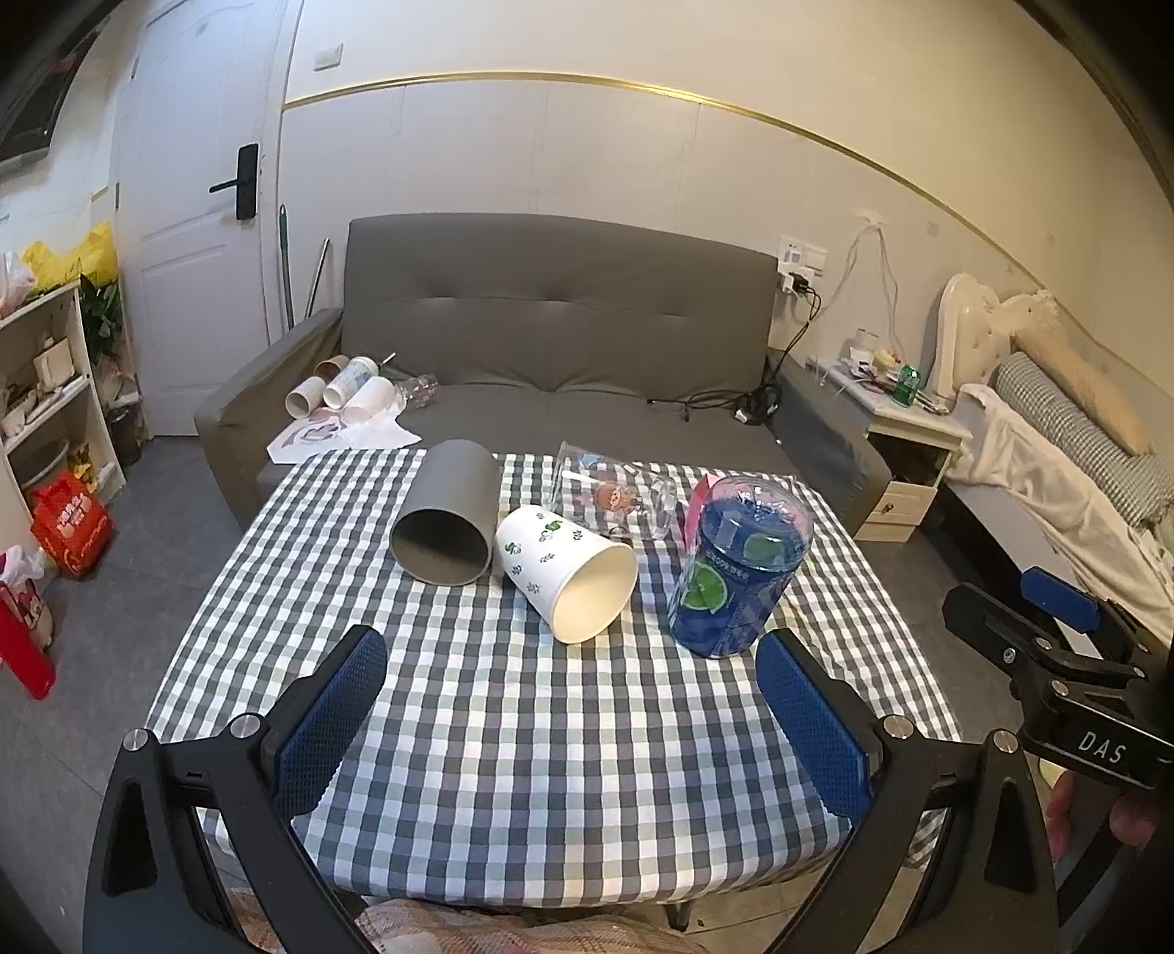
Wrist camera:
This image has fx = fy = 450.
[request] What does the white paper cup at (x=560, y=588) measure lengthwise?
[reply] 0.10 m
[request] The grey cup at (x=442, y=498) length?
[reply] 0.11 m
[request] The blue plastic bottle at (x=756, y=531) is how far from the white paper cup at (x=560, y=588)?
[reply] 0.12 m
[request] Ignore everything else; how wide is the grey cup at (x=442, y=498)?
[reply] 0.07 m
